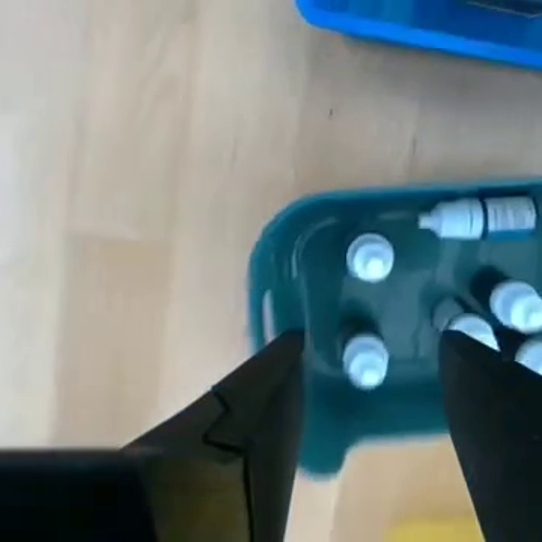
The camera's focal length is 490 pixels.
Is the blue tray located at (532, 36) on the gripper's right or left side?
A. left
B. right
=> B
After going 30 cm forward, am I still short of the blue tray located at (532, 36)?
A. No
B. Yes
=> A
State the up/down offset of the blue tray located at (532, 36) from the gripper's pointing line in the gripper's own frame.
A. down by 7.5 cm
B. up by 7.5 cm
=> B
